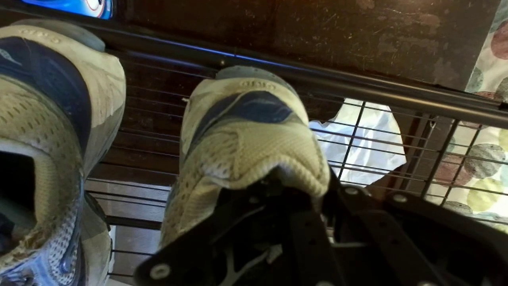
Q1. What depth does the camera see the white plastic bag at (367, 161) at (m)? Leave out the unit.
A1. 0.612

